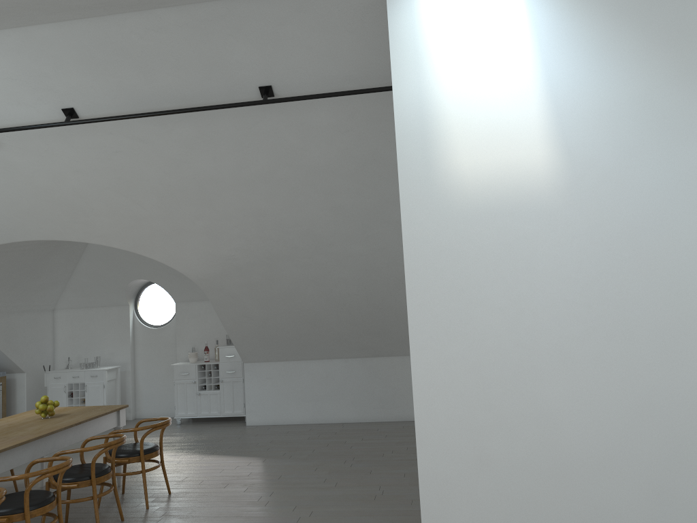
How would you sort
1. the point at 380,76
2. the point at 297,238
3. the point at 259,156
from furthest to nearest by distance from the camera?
1. the point at 297,238
2. the point at 259,156
3. the point at 380,76

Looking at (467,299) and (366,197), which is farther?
(366,197)

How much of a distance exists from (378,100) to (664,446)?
3.48 m

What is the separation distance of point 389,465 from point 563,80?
4361 mm

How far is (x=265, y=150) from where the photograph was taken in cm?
587

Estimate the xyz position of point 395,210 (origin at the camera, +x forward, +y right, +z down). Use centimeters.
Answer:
(642, 50, -35)

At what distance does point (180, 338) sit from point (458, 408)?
285 inches

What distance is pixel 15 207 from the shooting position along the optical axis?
6.62 m

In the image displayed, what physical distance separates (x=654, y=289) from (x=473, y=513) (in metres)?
1.64

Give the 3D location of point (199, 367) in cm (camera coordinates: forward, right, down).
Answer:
(937, -231, 192)

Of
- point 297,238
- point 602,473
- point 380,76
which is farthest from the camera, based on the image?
point 297,238

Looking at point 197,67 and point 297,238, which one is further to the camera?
point 297,238

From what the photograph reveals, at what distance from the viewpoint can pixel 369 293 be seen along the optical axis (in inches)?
297

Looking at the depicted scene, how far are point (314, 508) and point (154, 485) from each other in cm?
195

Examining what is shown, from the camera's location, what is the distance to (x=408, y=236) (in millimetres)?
3652

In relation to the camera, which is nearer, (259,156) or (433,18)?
(433,18)

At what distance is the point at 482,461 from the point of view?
3477 mm

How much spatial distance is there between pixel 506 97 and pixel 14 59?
4.21 metres

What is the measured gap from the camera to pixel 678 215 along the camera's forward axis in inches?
135

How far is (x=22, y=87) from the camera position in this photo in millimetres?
5438

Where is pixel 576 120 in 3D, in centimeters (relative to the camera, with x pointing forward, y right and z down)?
(356, 134, -72)

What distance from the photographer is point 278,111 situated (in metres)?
5.52

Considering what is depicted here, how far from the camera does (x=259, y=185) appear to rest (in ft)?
20.4
